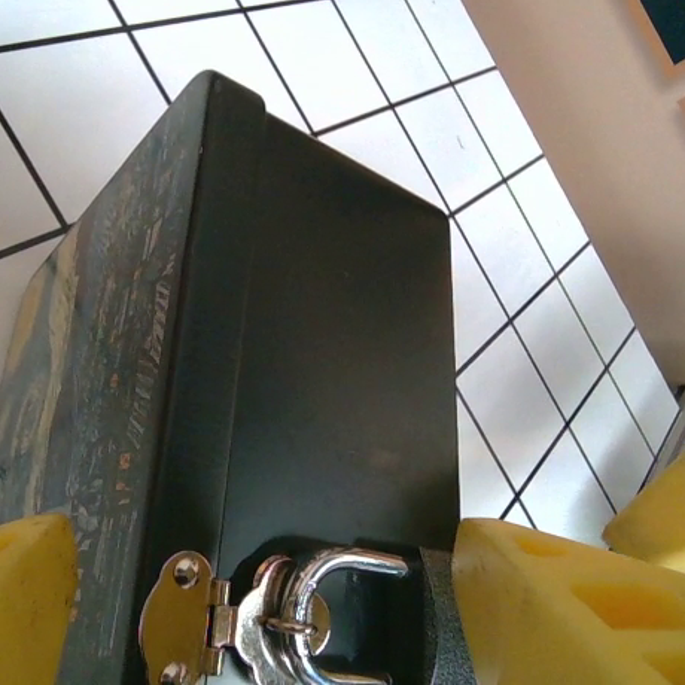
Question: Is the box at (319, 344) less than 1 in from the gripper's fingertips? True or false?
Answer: false

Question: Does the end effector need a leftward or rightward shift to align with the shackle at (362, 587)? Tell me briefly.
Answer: Hmm, right.

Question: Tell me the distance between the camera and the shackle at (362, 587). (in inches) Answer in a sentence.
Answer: It's roughly 4.8 in from the lens.

